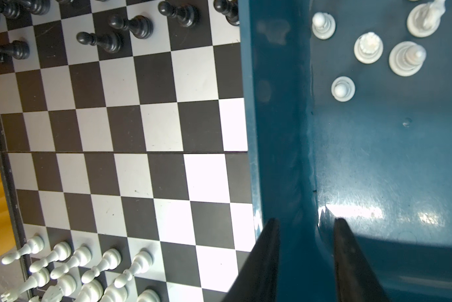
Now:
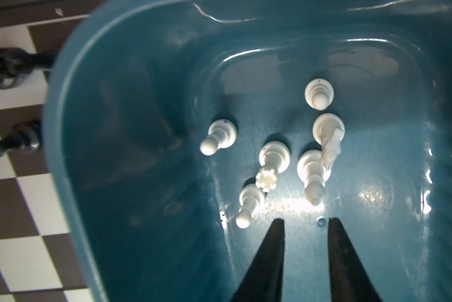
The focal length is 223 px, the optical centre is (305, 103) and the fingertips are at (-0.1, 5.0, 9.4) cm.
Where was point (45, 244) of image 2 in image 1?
[178, 110]
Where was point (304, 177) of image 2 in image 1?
[395, 65]
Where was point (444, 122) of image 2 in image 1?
out of view
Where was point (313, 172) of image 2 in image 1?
[409, 52]
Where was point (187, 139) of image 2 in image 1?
[295, 24]
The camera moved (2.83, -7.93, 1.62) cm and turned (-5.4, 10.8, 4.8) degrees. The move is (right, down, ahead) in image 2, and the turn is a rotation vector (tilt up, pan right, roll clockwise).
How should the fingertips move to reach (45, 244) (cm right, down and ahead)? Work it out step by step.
Match in image 1: (178, 110)
Lens distortion: small
Corrected for the turn = (178, 110) rotated by (5.4, -10.8, -4.8) degrees = (115, 102)
Disparity in y = 102 − 244 = -142 px
Pixels from centre = 102 − 103 = -1 px
Depth = (focal length × move down − pixels from centre × move ahead) / disparity = (223 × (-7.93) − (-1) × 1.62) / (-142) = (-1768.39 − (-1.62)) / (-142) = -1766.77 / (-142) = 12.4 cm
Right of the camera ≈ -14.6 cm
Down from the camera ≈ 7.4 cm
From the fingertips = (right, down, depth) − fingertips = (-14.6, 7.4, 12.4) − (-0.1, 5.0, 9.4) = (-14.5, 2.4, 3.0) cm
Between the fingers? no
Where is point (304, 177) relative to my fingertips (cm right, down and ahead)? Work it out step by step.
Match in image 1: (395, 65)
Lens distortion: small
Corrected for the turn = (395, 65) rotated by (5.4, -10.8, -4.8) degrees = (346, 40)
Disparity in y = 40 − 177 = -137 px
Pixels from centre = 40 − 103 = -63 px
Depth = (focal length × move down − pixels from centre × move ahead) / disparity = (223 × (-7.93) − (-63) × 1.62) / (-137) = (-1768.39 − (-102.06)) / (-137) = -1666.33 / (-137) = 12.2 cm
Right of the camera ≈ -0.1 cm
Down from the camera ≈ 3.8 cm
From the fingertips = (right, down, depth) − fingertips = (-0.1, 3.8, 12.2) − (-0.1, 5.0, 9.4) = (0.0, -1.2, 2.8) cm
Between the fingers? no
